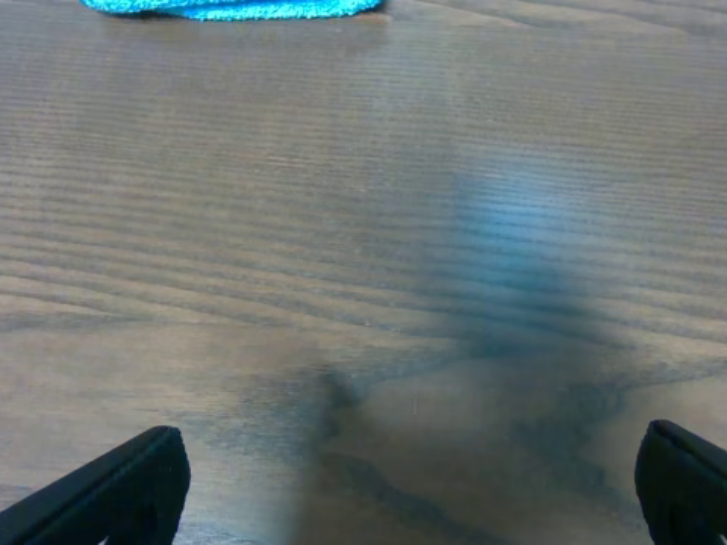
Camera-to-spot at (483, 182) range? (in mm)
213

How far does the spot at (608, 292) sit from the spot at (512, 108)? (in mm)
102

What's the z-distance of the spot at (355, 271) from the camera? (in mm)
199

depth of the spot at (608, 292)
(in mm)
186

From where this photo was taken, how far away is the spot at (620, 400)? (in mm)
167

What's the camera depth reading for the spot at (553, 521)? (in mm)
152

